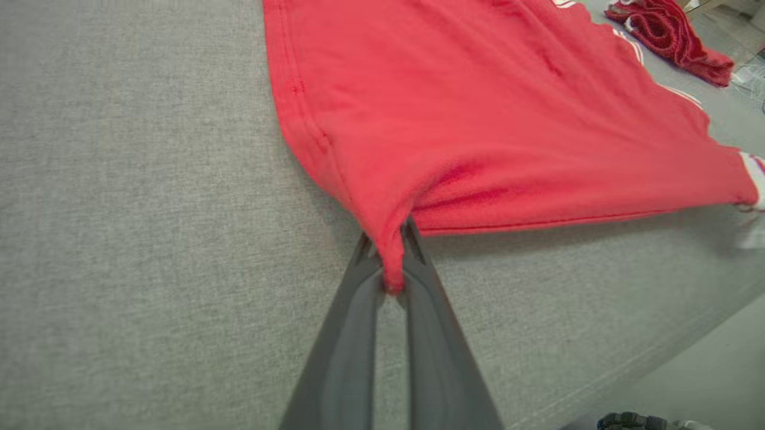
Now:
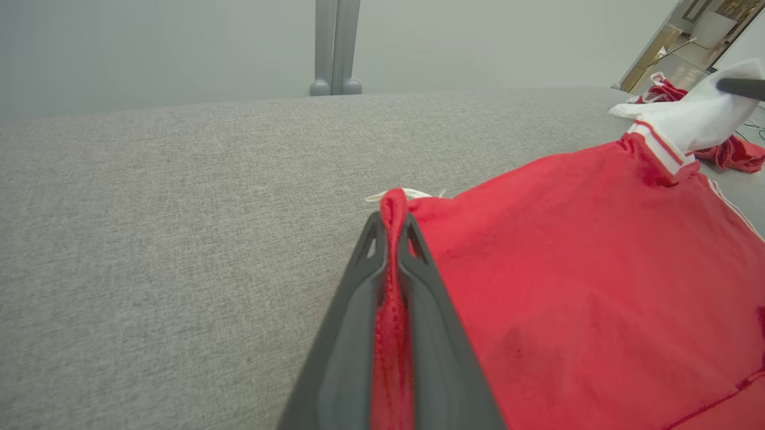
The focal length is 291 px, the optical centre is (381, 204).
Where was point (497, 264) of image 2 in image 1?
[415, 24]
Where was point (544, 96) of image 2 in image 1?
out of view
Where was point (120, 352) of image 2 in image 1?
[156, 15]
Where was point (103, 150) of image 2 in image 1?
out of view
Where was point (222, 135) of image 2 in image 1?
out of view
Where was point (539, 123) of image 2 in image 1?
out of view
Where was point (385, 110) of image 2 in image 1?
out of view
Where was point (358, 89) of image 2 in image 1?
out of view
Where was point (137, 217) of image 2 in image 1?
out of view
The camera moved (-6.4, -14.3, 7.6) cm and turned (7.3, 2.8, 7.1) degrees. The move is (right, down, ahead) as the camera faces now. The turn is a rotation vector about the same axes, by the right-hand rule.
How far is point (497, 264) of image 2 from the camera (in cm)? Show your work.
Match in image 1: (415, 24)
Lens distortion: small
Corrected for the turn = (415, 24) rotated by (-7.3, -2.8, -7.1) degrees = (380, 70)
Disparity in y = 70 - 264 = -194 px
Pixels from centre = 70 - 204 = -134 px
Depth = (focal length * move down - pixels from centre * move ahead) / disparity = (291 * (-14.3) - (-134) * 7.6) / (-194) = (-4161.3 - (-1018.4)) / (-194) = -3142.9 / (-194) = 16.2 cm
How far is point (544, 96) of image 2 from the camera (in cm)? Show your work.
Match in image 1: out of view, so can't triangulate
Estimated depth: about 39.8 cm
